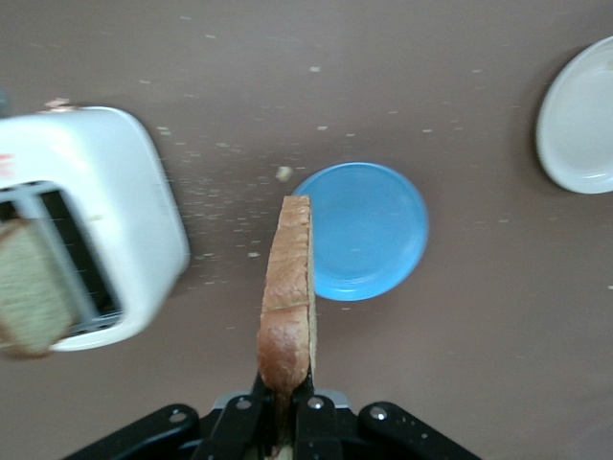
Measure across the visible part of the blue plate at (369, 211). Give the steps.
Physical size ≈ 19.1 cm
Edge pixels: (351, 163), (380, 294)
Size in the image = sqrt((380 - 351)^2 + (294 - 163)^2) = 134 px
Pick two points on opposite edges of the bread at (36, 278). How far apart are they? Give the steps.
Physical size ≈ 10.9 cm
Edge pixels: (36, 228), (36, 356)
Size in the image = 356 - 228 = 128 px
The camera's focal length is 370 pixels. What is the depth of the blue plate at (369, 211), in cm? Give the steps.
Depth = focal length * physical size / size in the image = 370 * 19.1 / 134 = 52.7 cm
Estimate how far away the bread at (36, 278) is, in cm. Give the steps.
Depth = focal length * physical size / size in the image = 370 * 10.9 / 128 = 31.5 cm
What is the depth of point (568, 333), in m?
0.620
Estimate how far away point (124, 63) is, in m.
0.421
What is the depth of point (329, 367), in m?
0.601
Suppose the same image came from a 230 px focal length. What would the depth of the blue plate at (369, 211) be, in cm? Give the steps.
Depth = focal length * physical size / size in the image = 230 * 19.1 / 134 = 32.8 cm
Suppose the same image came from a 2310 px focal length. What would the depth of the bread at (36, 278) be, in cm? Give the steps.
Depth = focal length * physical size / size in the image = 2310 * 10.9 / 128 = 196.7 cm
